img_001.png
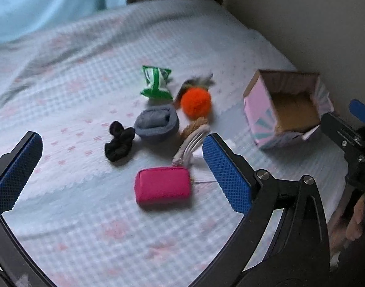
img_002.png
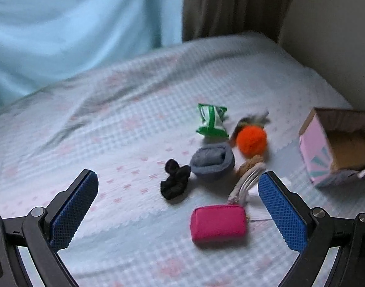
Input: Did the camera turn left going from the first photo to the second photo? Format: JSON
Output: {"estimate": "yes"}
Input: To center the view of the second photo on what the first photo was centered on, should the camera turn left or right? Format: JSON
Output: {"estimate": "right"}
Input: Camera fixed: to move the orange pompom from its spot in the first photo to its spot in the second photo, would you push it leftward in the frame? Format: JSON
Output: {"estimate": "no"}
